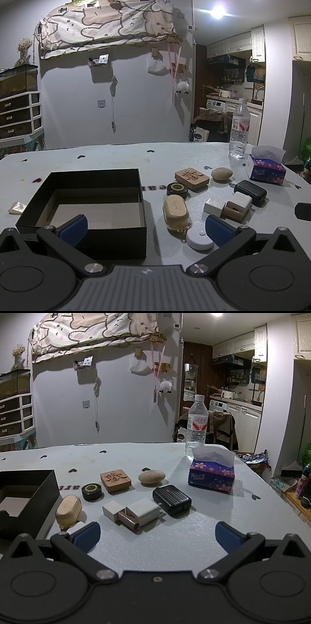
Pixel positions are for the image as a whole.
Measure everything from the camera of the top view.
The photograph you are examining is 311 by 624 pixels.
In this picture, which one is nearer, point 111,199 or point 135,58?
point 111,199

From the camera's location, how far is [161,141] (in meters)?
1.358

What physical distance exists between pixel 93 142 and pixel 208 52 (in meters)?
3.006

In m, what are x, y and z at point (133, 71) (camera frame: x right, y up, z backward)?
(-0.149, 0.593, -1.152)

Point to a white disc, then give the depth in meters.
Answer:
(199, 237), 0.261 meters

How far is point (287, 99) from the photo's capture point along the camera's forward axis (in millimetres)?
1383

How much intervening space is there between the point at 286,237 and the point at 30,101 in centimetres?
127.5

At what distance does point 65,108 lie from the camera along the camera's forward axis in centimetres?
115.3

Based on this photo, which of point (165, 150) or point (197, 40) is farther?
point (197, 40)

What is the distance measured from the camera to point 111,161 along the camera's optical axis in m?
0.573

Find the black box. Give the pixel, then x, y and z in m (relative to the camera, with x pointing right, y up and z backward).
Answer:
(89, 191), at (-0.144, -0.078, -0.367)

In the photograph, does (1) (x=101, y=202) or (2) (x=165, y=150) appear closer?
(1) (x=101, y=202)

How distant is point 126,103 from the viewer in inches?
48.35

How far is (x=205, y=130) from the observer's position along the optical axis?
1.277m

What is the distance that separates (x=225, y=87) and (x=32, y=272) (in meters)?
3.821

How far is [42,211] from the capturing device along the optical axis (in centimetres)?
27.5

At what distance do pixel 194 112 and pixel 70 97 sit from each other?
3.061 ft

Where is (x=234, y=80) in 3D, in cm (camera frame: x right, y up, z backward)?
(147.8, 142.8, -291.2)

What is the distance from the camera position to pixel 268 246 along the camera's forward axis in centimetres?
6.4
